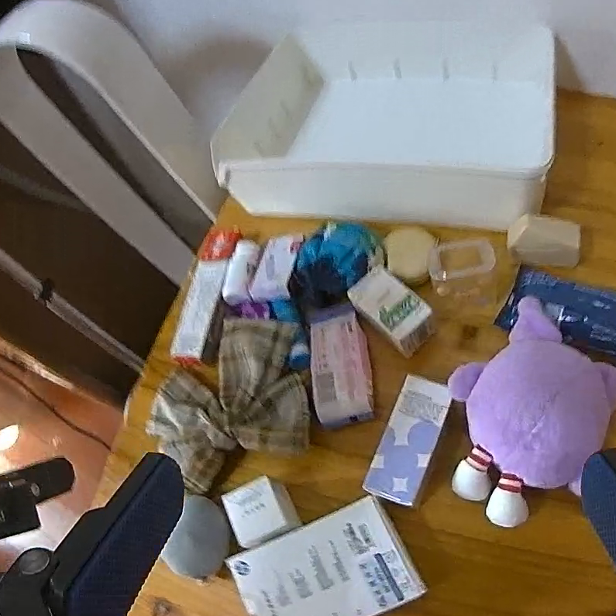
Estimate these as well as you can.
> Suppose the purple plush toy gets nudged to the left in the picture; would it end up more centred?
Yes
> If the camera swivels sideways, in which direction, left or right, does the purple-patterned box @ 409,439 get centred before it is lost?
Right
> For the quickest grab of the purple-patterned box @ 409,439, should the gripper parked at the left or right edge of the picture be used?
Right
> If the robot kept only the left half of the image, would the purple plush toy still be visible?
No
